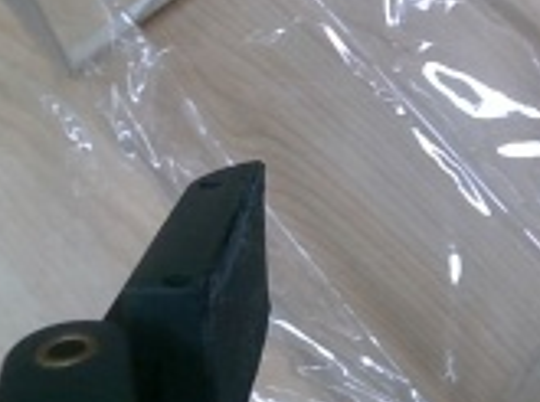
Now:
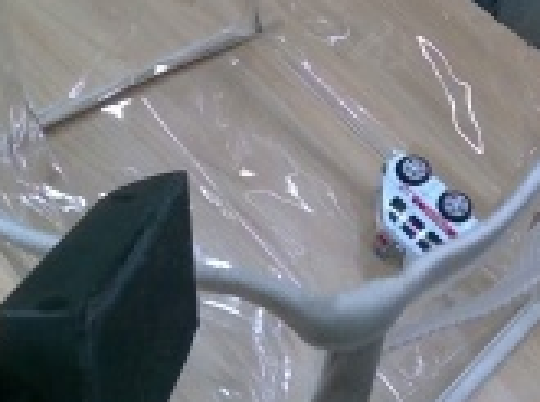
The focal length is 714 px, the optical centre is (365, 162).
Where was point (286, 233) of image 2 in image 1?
[460, 114]
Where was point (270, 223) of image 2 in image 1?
[439, 103]
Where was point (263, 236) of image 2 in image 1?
[432, 121]
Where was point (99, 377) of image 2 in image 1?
on the gripper
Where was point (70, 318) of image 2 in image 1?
on the gripper
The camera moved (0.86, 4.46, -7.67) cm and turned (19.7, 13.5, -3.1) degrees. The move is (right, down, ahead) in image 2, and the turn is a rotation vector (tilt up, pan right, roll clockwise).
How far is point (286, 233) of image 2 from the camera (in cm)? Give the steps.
In image 1: (460, 114)
Lens distortion: small
Without the rotation = (460, 114) rotated by (-19.7, -13.5, 3.1) degrees = (285, 366)
Parallax in y = 366 − 233 = 133 px
Pixels from centre = 366 − 162 = 204 px
Depth = (focal length × move down − pixels from centre × move ahead) ÷ parallax = (714 × 4.46 − 204 × (-7.67)) ÷ 133 = (3184.44 − (-1564.68)) ÷ 133 = 4749.12 ÷ 133 = 35.7 cm
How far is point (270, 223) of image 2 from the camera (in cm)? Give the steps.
In image 1: (439, 103)
Lens distortion: small
Without the rotation = (439, 103) rotated by (-19.7, -13.5, 3.1) degrees = (264, 354)
Parallax in y = 354 − 223 = 131 px
Pixels from centre = 354 − 162 = 192 px
Depth = (focal length × move down − pixels from centre × move ahead) ÷ parallax = (714 × 4.46 − 192 × (-7.67)) ÷ 131 = (3184.44 − (-1472.64)) ÷ 131 = 4657.08 ÷ 131 = 35.6 cm
